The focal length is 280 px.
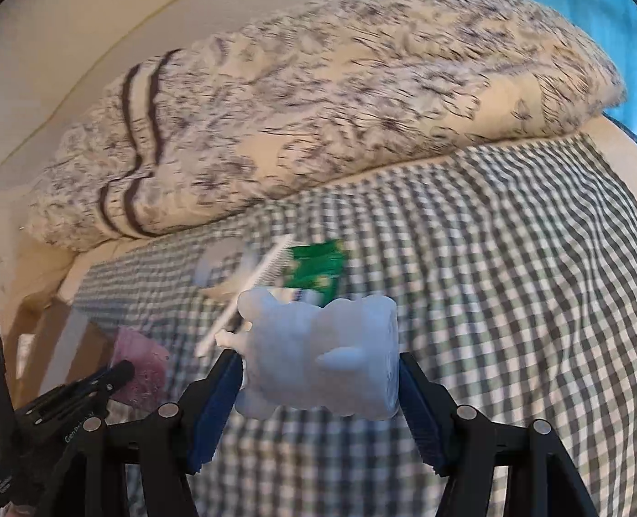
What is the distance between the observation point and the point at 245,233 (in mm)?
390

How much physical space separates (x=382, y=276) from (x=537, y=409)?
18.6cm

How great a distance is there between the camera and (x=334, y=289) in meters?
0.27

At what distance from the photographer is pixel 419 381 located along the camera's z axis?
0.283 feet

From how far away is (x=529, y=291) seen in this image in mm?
194

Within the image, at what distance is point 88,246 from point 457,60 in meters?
0.97

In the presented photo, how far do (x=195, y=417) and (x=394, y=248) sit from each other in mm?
244

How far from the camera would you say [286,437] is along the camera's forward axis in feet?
0.64

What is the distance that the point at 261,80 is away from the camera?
50.7cm

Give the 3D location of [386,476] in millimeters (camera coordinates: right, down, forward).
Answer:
(49, 153, 151)

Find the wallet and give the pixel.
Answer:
(143,368)

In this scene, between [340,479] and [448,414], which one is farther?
[340,479]

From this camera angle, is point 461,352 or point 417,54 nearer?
point 461,352

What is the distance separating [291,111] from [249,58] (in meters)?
0.30

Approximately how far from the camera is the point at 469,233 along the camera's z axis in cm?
25.0

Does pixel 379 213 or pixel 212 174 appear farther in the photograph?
pixel 212 174

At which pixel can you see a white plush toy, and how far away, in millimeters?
(318, 345), 98 millimeters

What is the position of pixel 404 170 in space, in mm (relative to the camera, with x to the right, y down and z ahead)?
(111, -116, 342)

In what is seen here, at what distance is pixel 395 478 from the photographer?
14.8 cm
